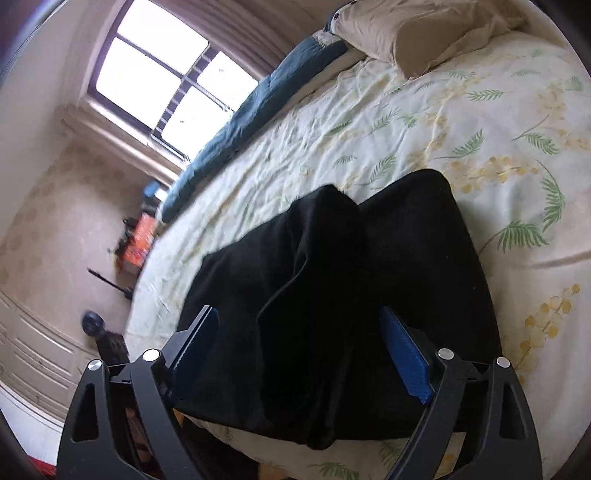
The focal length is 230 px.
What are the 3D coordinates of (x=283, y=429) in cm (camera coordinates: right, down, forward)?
(-1.1, 12.5, 11.7)

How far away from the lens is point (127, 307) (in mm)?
1750

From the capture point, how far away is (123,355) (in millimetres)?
248

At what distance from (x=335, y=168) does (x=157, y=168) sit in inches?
91.72

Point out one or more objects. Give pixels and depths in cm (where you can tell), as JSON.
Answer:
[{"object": "bedsheet", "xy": [424, 122], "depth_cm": 21.1}, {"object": "black pants", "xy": [333, 296]}, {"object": "window", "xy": [159, 74]}]

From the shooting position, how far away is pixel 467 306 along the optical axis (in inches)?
3.83

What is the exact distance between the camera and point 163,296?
615 mm

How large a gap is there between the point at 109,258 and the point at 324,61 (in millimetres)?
2494

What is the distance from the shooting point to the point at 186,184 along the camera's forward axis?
3.322 feet

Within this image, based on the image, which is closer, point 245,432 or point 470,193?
point 470,193

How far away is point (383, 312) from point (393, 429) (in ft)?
0.25

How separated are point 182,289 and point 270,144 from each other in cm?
45.8

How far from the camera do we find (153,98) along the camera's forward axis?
144.7 centimetres

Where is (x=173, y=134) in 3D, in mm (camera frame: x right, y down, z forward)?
(-1254, -1119, 1797)

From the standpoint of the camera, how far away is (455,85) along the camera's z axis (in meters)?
0.19

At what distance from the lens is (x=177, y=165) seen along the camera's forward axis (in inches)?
79.70

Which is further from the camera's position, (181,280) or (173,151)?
(173,151)

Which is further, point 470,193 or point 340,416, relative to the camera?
point 470,193
